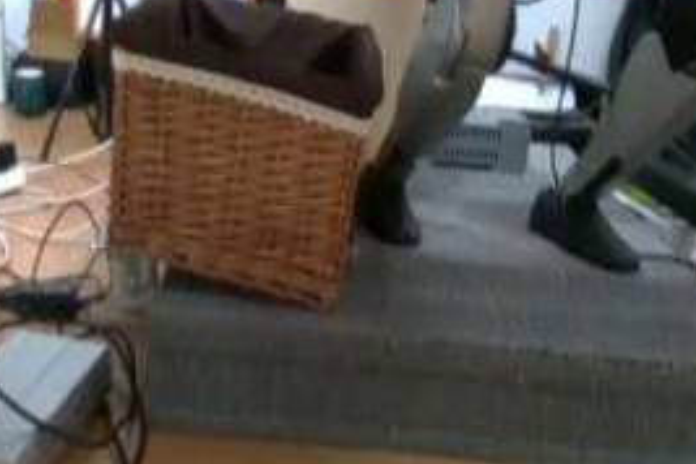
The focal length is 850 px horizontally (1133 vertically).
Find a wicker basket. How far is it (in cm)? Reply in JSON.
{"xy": [233, 170], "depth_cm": 100.3}
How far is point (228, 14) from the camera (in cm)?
132.6
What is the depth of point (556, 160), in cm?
177.3
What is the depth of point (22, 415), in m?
0.906
